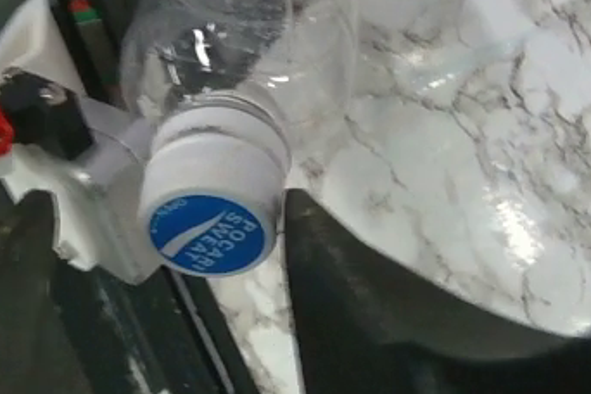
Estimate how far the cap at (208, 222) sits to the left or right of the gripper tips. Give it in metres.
Right 0.008 m
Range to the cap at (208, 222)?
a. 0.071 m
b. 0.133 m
b. 0.133 m
